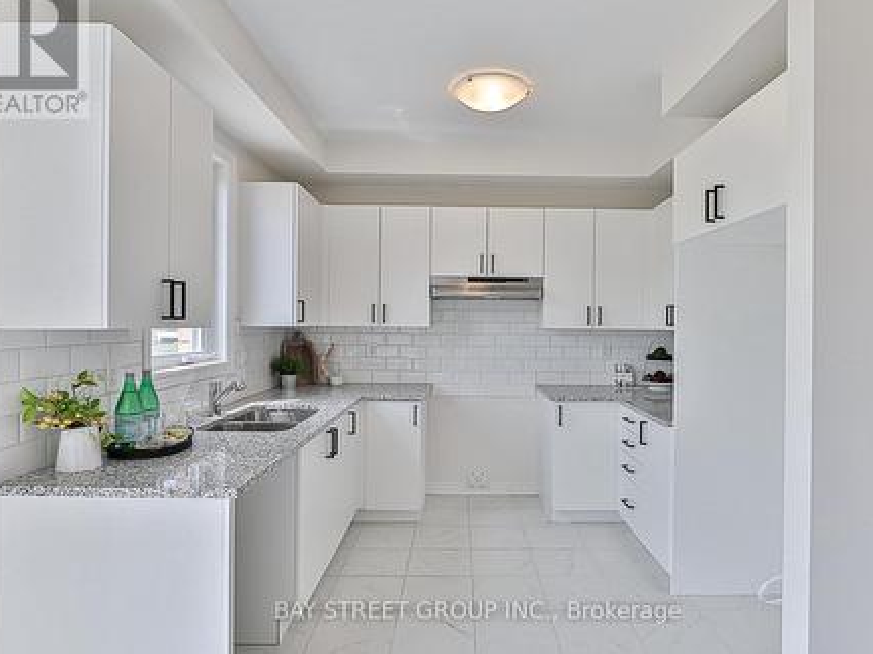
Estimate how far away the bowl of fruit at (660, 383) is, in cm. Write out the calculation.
Edge pixels: (644, 383), (673, 383)
Physical size ~ 20.5 cm
Apparent size = 673 - 644 = 29 px
Focal length ~ 620 px
Depth = focal length * physical size / apparent size = 620 * 20.5 / 29 = 438.3 cm
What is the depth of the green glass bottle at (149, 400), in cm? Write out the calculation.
Edge pixels: (144, 369), (156, 438)
Physical size ~ 25.4 cm
Apparent size = sqrt((156 - 144)**2 + (438 - 369)**2) = 70 px
Depth = focal length * physical size / apparent size = 620 * 25.4 / 70 = 225.0 cm
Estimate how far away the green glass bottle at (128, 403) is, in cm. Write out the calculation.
Edge pixels: (129, 371), (128, 444)
Physical size ~ 24.9 cm
Apparent size = sqrt((129 - 128)**2 + (444 - 371)**2) = 73 px
Depth = focal length * physical size / apparent size = 620 * 24.9 / 73 = 211.5 cm
